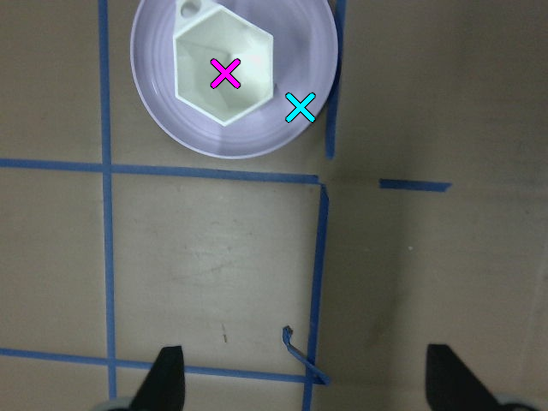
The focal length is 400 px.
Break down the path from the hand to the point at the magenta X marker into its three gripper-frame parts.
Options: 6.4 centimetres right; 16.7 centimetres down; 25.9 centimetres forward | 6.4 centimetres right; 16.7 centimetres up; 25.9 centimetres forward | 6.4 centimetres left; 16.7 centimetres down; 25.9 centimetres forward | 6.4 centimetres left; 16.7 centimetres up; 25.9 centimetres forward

6.4 centimetres left; 16.7 centimetres up; 25.9 centimetres forward

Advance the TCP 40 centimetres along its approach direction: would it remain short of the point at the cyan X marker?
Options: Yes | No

No

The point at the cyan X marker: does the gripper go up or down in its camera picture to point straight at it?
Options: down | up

up

